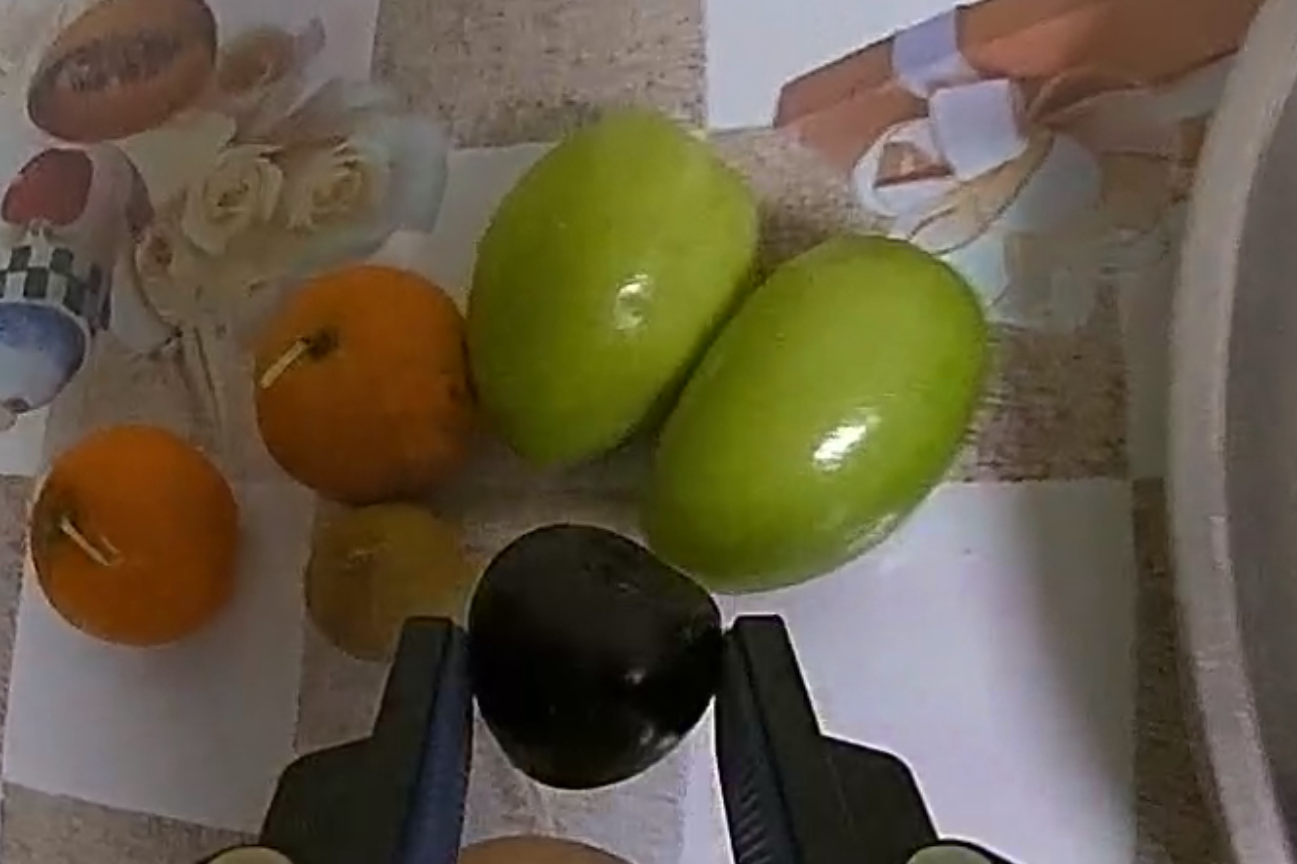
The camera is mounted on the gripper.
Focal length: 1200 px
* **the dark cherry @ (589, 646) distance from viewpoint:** 12 centimeters
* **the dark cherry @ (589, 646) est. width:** 3 centimeters
